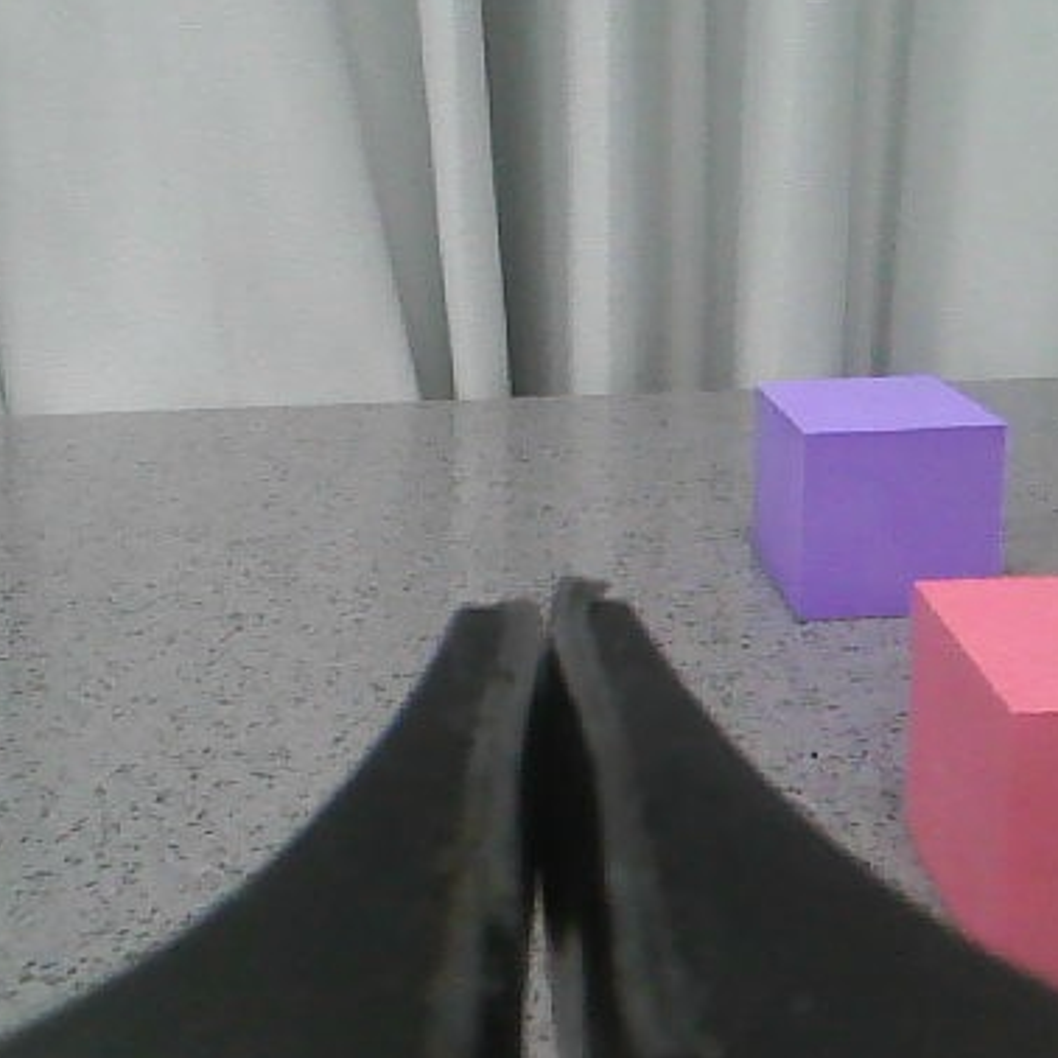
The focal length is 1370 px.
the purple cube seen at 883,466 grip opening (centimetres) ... 7.9
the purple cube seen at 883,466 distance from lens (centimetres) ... 40.4
